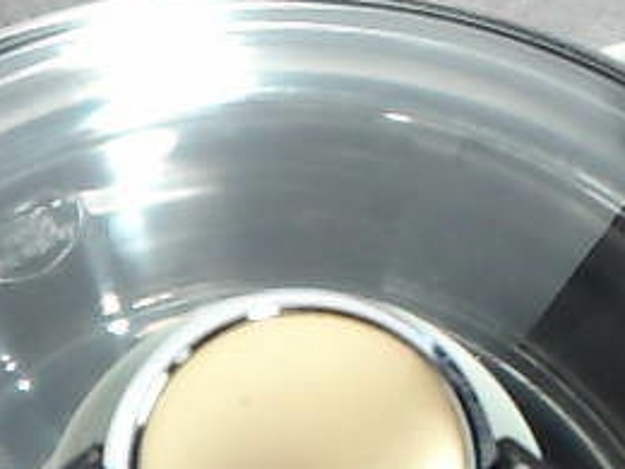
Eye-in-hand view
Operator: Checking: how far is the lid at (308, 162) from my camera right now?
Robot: 241 millimeters from the camera.
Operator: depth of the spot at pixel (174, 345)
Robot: Around 124 millimeters.
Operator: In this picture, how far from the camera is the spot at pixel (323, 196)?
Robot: Looks like 244 millimeters.
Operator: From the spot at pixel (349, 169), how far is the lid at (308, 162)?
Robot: Just about 9 millimeters.
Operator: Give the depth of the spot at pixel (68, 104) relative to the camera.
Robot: About 225 millimeters.
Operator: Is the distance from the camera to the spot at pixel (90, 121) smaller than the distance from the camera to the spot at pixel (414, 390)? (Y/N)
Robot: N.
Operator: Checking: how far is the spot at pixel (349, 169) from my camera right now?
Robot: Roughly 242 millimeters.
